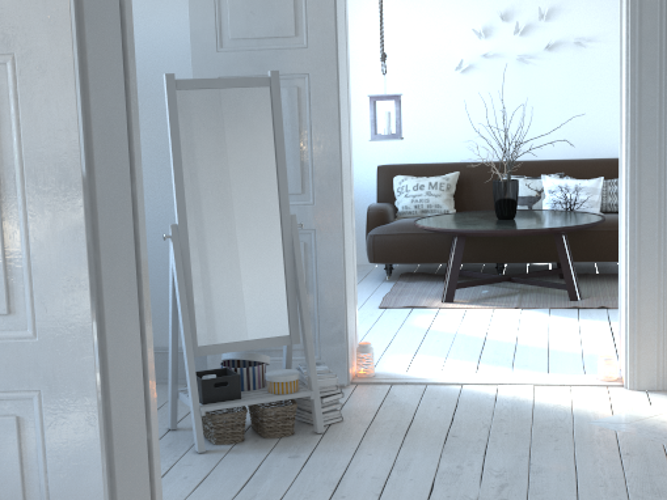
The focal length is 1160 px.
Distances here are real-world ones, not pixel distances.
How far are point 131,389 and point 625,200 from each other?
3161 mm

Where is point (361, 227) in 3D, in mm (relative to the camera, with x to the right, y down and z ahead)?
(225, -187, 9558)

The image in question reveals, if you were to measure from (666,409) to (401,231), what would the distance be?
3778mm

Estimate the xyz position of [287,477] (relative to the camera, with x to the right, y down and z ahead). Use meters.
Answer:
(-0.17, 0.84, 4.25)

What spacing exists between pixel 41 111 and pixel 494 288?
6.06 metres

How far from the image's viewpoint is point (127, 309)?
106 inches

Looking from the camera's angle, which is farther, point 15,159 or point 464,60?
point 464,60

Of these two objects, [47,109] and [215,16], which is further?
[215,16]

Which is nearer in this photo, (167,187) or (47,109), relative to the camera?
(47,109)

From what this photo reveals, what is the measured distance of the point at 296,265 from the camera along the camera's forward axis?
4.83 metres

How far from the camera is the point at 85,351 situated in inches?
97.7

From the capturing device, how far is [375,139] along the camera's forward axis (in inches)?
317

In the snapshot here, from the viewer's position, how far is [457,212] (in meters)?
8.60

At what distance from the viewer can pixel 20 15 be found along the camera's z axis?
2393 mm

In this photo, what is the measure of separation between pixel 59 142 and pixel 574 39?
7.18 meters

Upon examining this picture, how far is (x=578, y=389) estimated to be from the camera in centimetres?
537

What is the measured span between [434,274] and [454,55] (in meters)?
1.75

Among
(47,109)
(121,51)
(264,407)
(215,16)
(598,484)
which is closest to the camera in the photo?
(47,109)

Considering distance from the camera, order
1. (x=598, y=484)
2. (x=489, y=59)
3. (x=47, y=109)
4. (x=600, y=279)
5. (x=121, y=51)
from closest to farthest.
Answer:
(x=47, y=109) < (x=121, y=51) < (x=598, y=484) < (x=600, y=279) < (x=489, y=59)

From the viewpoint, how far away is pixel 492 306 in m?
7.50

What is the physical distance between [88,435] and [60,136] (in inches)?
25.4

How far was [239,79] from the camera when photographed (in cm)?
475

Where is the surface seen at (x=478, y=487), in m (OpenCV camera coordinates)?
(0.51, 0.84, 4.07)
